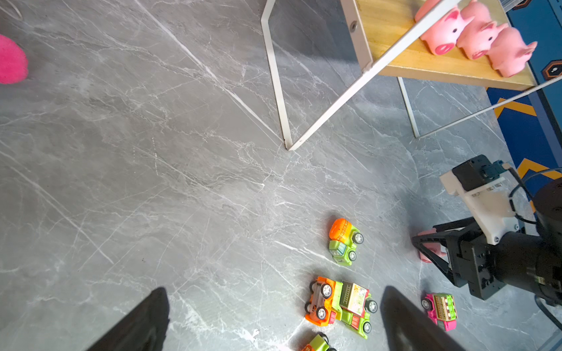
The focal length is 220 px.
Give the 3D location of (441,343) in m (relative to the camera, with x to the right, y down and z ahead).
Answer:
(0.048, 0.047, 0.068)

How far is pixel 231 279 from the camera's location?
0.245 meters

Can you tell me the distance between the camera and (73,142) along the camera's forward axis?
0.215 meters

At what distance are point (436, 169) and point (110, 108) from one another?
0.528 m

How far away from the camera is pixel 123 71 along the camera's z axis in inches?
9.79

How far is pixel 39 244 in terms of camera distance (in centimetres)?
18.9

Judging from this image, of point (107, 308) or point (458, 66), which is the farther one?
point (458, 66)

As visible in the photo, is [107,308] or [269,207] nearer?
[107,308]

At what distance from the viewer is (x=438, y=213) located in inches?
16.12

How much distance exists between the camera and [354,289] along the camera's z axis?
27.3cm

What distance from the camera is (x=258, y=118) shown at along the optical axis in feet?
1.002

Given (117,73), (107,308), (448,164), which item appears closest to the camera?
(107,308)

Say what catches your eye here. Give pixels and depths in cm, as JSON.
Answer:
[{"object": "trucks", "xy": [341, 305], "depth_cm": 27.1}]

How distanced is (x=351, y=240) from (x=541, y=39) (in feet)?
2.387

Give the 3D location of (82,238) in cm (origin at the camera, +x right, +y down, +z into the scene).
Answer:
(-18.2, 5.4, 20.2)

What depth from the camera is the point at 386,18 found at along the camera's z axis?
0.191 meters

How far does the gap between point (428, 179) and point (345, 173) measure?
19.3 centimetres

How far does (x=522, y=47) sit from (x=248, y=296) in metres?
0.376
